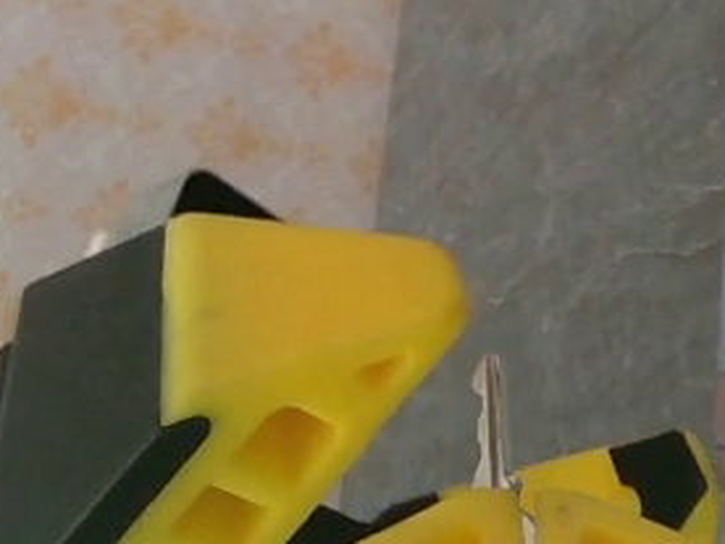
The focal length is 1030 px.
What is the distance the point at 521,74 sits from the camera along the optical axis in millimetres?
526

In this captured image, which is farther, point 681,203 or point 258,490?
point 681,203

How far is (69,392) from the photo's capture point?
15.3cm

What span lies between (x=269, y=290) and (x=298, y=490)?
0.030 meters

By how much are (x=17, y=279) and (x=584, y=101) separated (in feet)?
1.351

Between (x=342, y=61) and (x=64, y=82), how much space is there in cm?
19.6

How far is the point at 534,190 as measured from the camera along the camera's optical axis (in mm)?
497

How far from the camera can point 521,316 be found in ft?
1.618

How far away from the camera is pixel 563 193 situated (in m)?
0.468

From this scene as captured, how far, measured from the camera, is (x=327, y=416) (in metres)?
0.147

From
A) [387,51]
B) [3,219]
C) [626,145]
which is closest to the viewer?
[626,145]

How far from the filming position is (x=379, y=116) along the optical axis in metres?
0.789

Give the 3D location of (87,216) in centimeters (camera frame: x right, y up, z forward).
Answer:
(-18.0, 3.9, 72.3)

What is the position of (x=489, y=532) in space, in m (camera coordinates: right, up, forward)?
(0.010, -0.021, 0.085)

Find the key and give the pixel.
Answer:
[492,424]

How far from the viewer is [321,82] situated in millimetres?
777

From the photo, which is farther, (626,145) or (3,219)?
(3,219)

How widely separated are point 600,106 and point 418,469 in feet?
0.790
